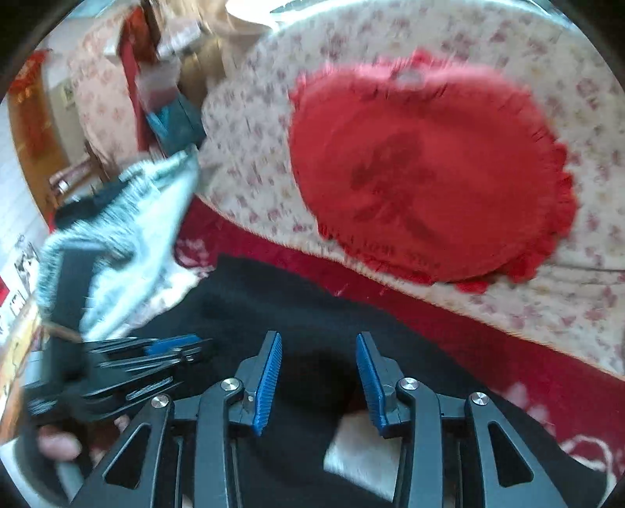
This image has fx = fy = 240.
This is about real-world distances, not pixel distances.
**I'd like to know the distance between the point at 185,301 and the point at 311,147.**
Straight line: 27 centimeters.

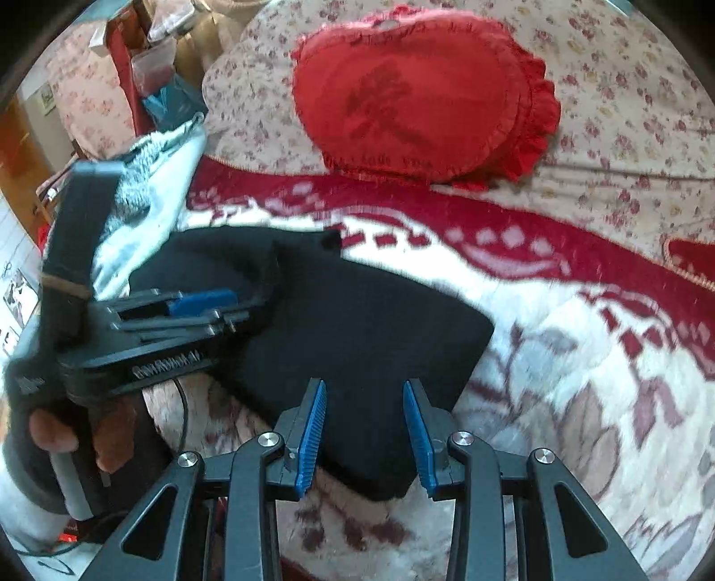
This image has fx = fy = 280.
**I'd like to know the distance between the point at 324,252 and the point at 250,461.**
Straight line: 16 centimeters.

